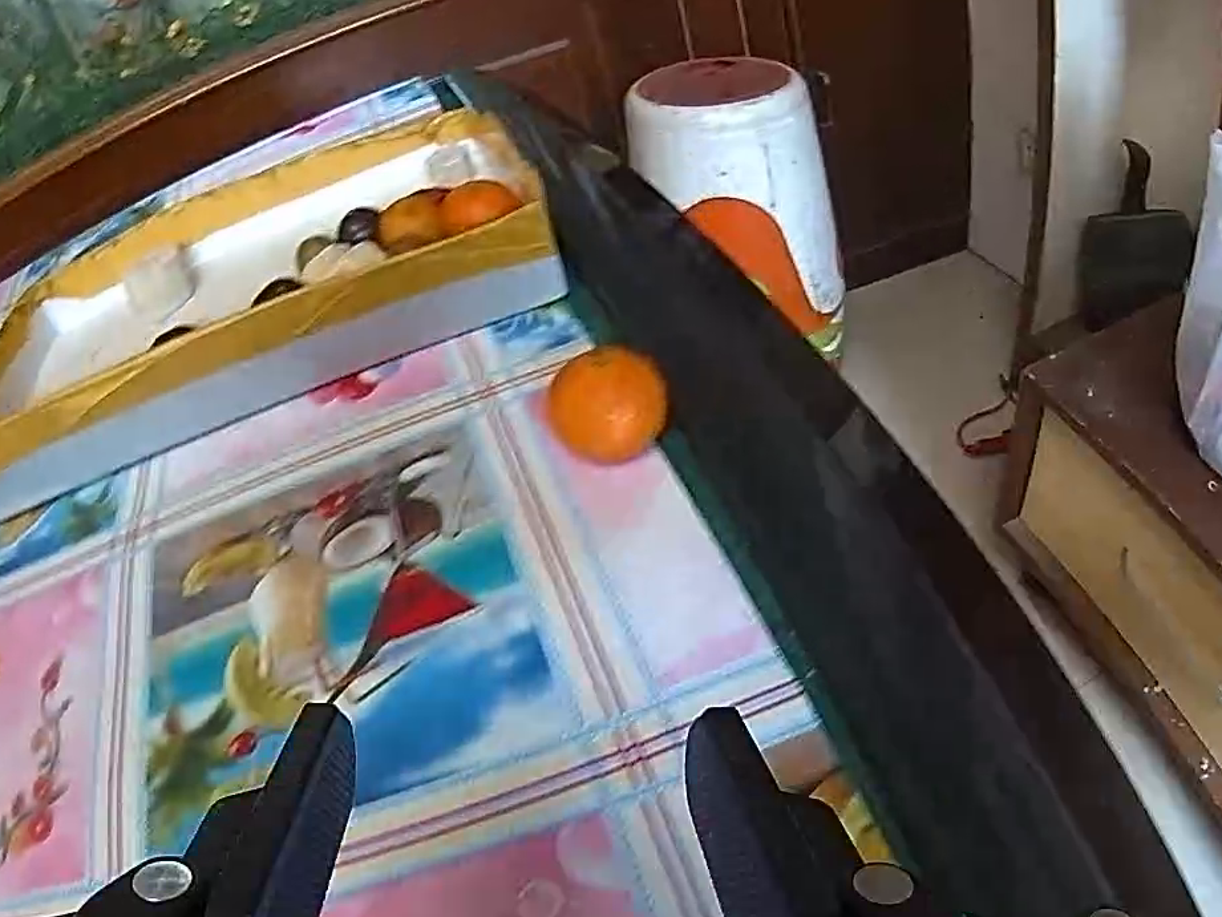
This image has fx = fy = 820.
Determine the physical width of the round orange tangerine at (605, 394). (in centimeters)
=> 3.6
